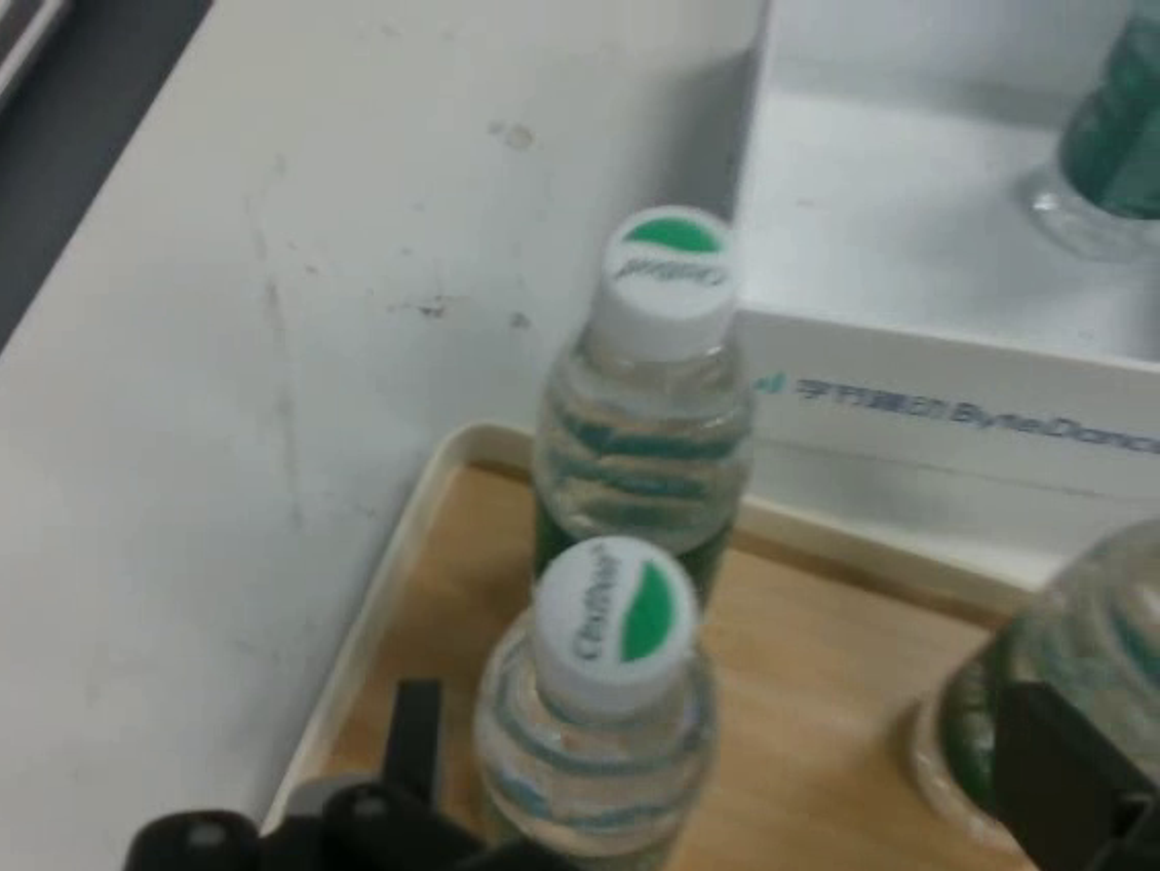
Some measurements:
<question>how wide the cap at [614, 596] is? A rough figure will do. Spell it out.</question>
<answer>thirty-two millimetres</answer>
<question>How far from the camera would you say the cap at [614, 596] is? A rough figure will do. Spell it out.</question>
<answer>two hundred forty-one millimetres</answer>
